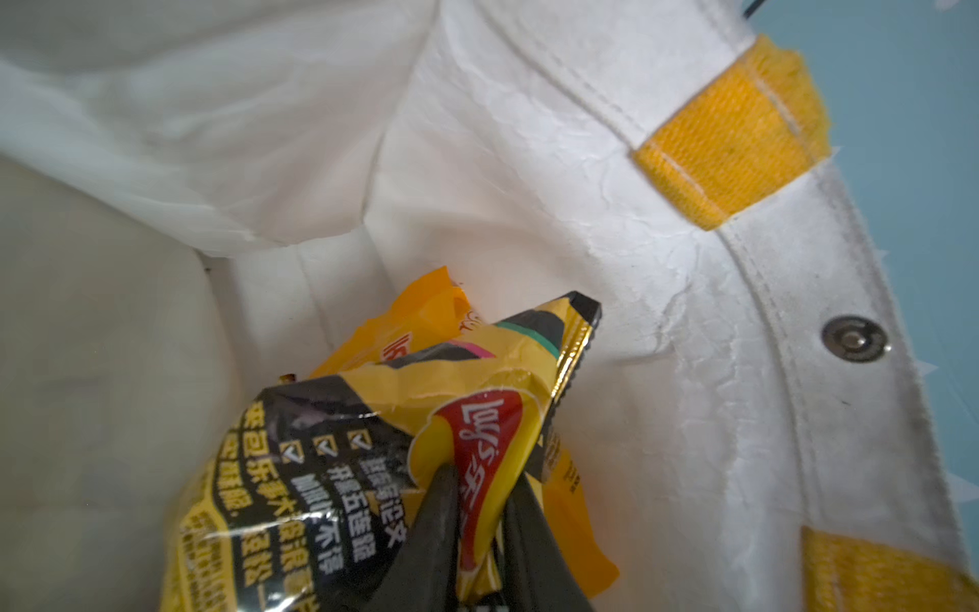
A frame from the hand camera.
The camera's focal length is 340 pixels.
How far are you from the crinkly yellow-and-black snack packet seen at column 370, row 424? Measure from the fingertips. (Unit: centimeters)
3.4 centimeters
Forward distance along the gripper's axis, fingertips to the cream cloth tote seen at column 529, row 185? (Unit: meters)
0.061 meters
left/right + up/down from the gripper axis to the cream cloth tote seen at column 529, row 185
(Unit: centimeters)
1.9 centimeters to the right, 6.5 centimeters up
